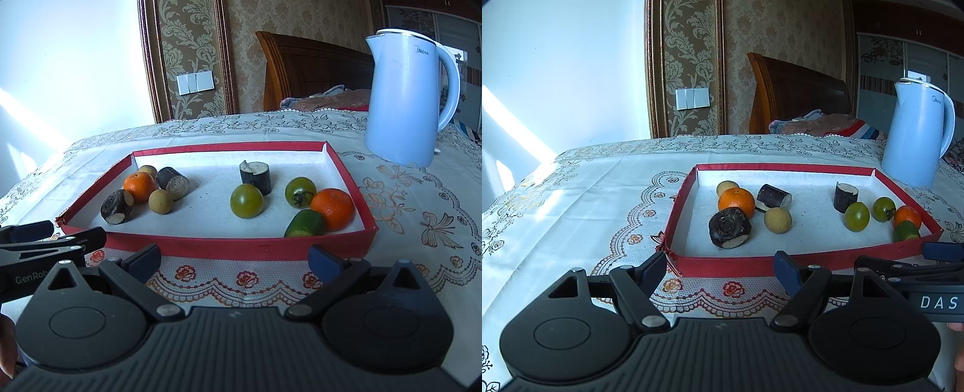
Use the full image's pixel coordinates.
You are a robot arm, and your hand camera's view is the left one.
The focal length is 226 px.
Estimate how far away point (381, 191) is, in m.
0.241
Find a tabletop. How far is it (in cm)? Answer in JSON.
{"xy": [407, 210], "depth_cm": 20.2}
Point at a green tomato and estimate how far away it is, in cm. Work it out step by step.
Pixel: (246, 200)
Edge pixels: (247, 183), (247, 218)
Size in the image = 218 - 183 = 35 px
True size ≈ 3.3 cm
Distance = focal length × true size / size in the image = 226 × 3.3 / 35 = 21.3 cm
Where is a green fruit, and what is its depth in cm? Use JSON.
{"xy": [306, 224], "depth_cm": 16.6}
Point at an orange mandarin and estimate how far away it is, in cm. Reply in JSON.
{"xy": [139, 186], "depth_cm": 26.0}
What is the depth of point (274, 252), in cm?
16.7
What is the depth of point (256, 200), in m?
0.214
